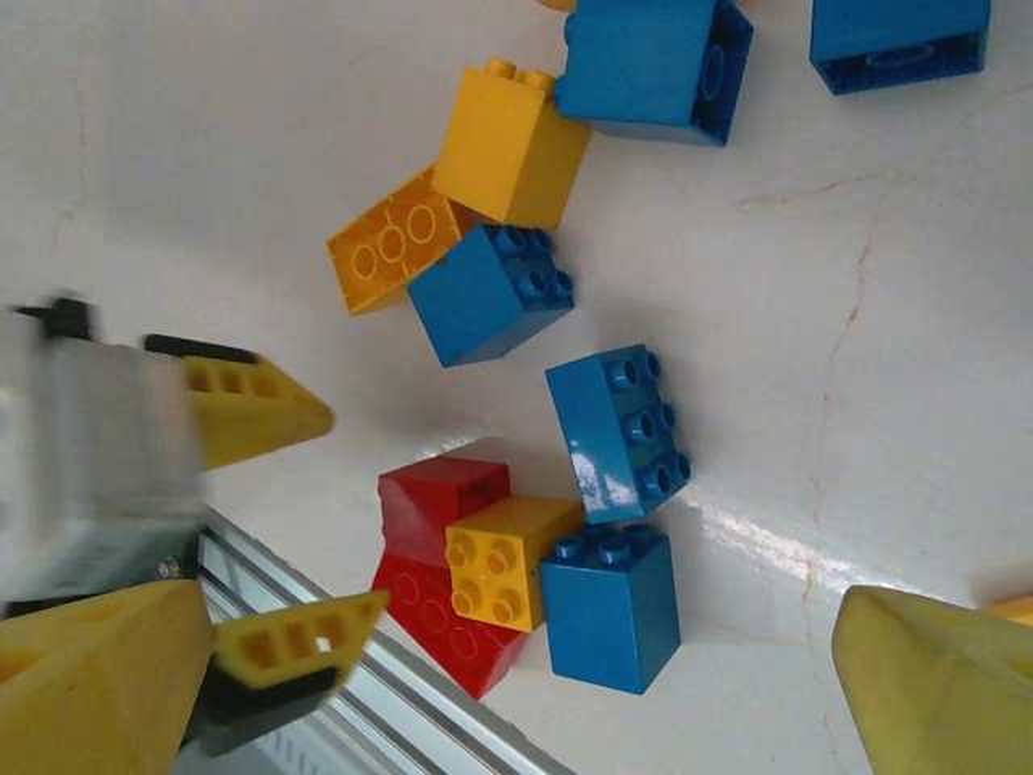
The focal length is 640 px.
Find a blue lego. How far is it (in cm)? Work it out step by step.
Location: (869, 44)
Edge pixels: (811, 47), (985, 47)
Span in the image = 985 - 811 = 174 px
Real span ≈ 3.5 cm
Distance = focal length · real span / span in the image = 640 · 3.5 / 174 = 12.9 cm
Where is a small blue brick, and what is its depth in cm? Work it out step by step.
Location: (496, 289)
Edge pixels: (428, 332), (553, 249)
Span in the image = √((553 - 428)² + (332 - 249)²) = 150 px
Real span ≈ 5.0 cm
Distance = focal length · real span / span in the image = 640 · 5.0 / 150 = 21.3 cm
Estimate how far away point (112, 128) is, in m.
0.382
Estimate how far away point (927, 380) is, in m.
0.160
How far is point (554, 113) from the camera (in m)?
0.183
